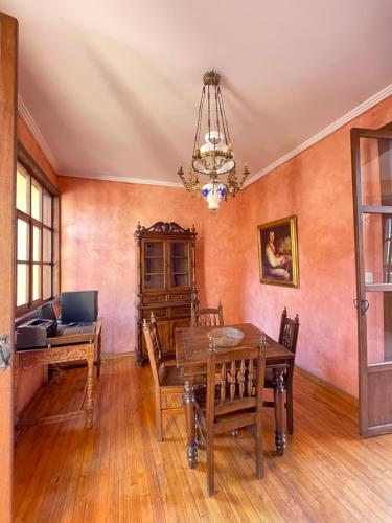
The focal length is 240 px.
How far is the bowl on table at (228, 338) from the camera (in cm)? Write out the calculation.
Opposite edges: (207, 337), (244, 335)
True span ≈ 30.6 cm
Apparent span = √((244 − 207)² + (337 − 335)²) = 37 px
Depth = focal length × true span / apparent span = 240 × 30.6 / 37 = 198.5 cm
